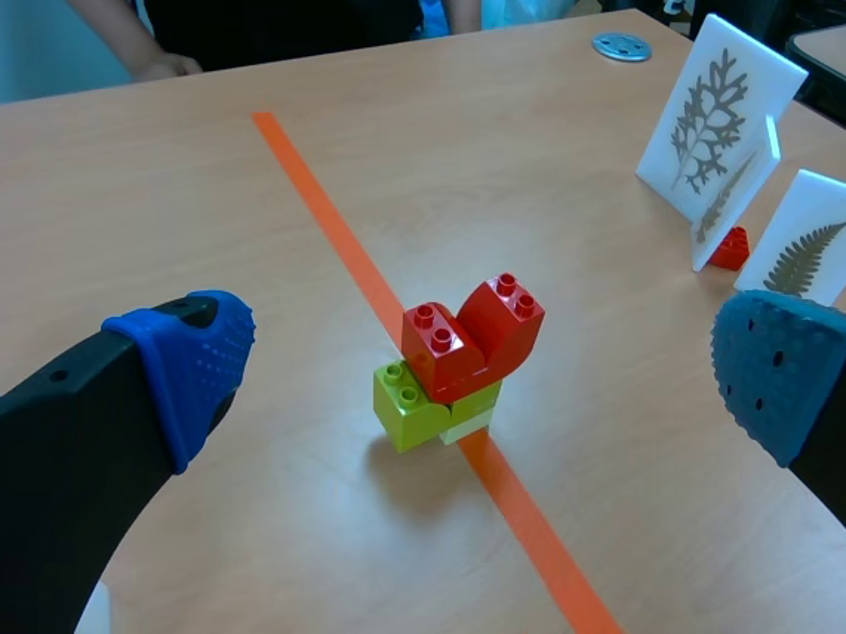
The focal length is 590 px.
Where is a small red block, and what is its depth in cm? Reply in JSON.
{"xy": [728, 248], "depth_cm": 45.2}
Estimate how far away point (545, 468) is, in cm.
33.0
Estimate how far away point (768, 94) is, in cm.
41.1
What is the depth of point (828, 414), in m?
0.084
